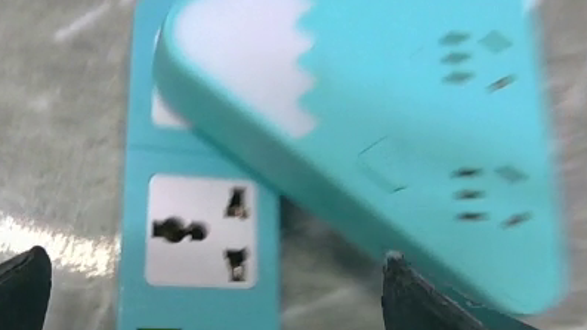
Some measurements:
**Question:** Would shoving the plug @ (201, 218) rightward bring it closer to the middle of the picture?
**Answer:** Yes.

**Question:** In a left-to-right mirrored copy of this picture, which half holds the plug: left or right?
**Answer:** Right.

